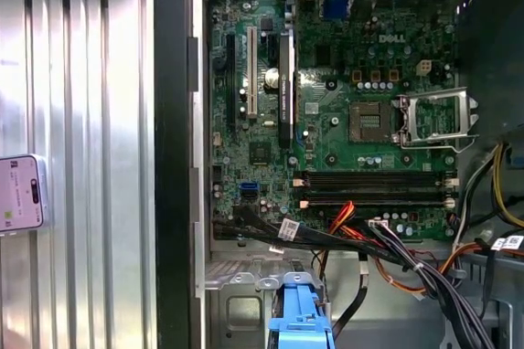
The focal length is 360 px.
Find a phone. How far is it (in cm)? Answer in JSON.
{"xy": [14, 180], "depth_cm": 36.8}
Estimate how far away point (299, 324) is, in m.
0.150
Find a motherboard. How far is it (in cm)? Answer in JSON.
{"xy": [310, 75], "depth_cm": 36.0}
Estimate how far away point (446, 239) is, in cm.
36.4
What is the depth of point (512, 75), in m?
0.286
